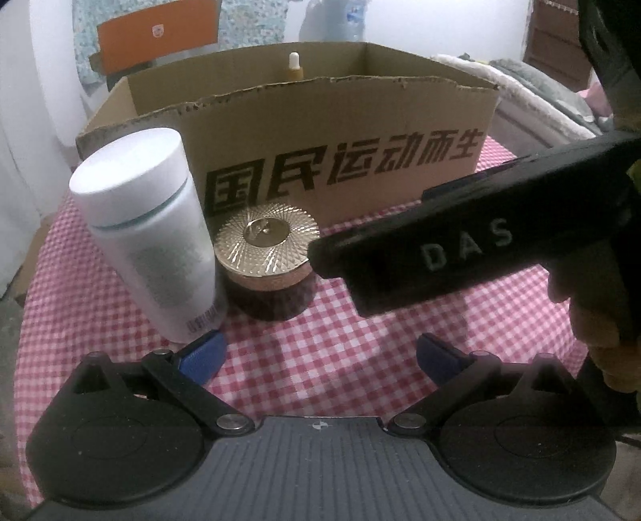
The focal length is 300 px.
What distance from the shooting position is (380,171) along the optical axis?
202 millimetres

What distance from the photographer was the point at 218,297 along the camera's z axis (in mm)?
151

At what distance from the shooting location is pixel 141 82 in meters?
0.232

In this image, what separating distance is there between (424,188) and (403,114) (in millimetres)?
81

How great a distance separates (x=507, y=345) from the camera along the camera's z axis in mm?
153

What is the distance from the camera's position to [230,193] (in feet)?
0.522

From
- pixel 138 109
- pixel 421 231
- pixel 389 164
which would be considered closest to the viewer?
pixel 421 231

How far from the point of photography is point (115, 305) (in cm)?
16.6

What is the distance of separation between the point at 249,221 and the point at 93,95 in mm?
1824

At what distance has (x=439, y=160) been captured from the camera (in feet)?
0.722

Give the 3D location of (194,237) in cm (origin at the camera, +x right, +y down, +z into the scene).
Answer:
(-5.3, -1.1, 11.8)

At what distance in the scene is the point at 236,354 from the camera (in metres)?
0.151

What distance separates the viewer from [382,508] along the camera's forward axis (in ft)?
0.124

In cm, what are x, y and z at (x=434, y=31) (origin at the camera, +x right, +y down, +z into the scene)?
(81.8, -167.4, 156.4)

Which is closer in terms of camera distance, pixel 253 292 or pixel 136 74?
pixel 253 292

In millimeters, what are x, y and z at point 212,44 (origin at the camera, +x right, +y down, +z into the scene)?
(-397, -798, 820)

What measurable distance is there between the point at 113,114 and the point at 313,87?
0.151 meters

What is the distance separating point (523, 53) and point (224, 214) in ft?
10.803

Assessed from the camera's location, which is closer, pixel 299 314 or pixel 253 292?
pixel 253 292

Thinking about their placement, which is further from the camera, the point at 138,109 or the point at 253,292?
the point at 138,109

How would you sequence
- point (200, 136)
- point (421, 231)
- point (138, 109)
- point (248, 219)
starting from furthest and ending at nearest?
point (138, 109) > point (248, 219) > point (200, 136) > point (421, 231)

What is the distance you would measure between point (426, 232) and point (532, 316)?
0.521 ft

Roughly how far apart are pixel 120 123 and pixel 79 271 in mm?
148
